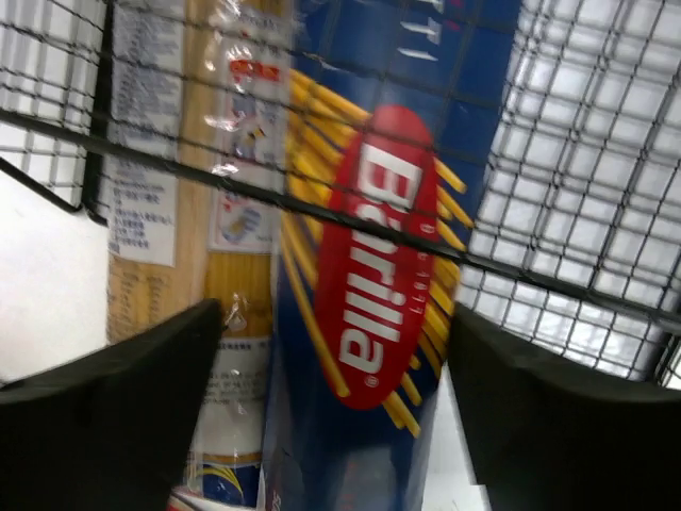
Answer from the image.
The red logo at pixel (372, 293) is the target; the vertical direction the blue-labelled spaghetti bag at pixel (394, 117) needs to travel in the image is down.
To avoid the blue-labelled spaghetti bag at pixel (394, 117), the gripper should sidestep left.
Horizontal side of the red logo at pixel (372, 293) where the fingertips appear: left
